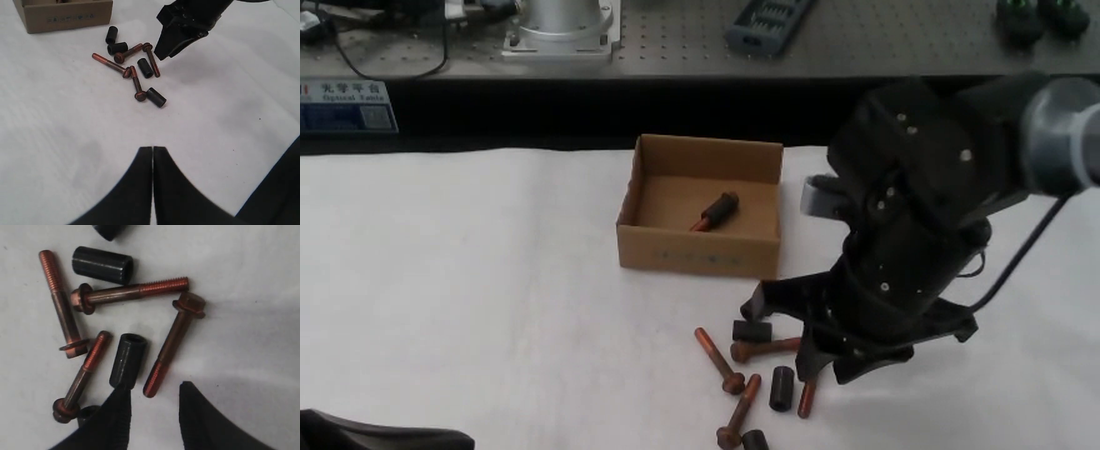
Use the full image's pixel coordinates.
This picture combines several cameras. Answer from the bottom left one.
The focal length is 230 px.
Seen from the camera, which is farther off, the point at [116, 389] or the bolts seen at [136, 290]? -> The farther one is the bolts seen at [136, 290].
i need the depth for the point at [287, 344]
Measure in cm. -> 13.3 centimetres from the camera.
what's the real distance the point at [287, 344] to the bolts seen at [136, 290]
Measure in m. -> It's about 0.092 metres.
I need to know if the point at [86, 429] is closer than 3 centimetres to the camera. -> Nope.
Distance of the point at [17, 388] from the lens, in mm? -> Close to 190 millimetres.
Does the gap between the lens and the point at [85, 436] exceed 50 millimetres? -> Yep.
